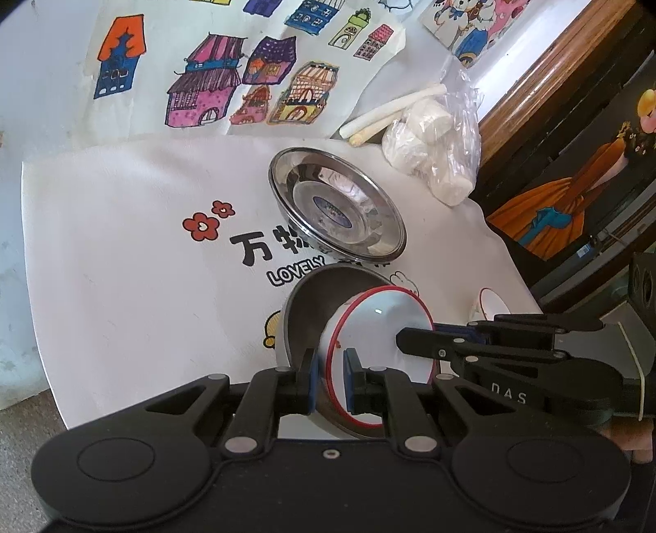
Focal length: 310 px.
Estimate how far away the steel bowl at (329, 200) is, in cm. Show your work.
Physical size: about 16.1 cm
Edges: (274, 156), (396, 257)
Size in the image = sqrt((396 - 274)^2 + (257 - 156)^2) = 158 px
Distance from the camera = focal length * physical size / size in the image = 310 * 16.1 / 158 = 31.6 cm
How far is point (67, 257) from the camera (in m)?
0.157
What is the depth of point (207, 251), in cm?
22.9
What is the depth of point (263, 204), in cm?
29.3
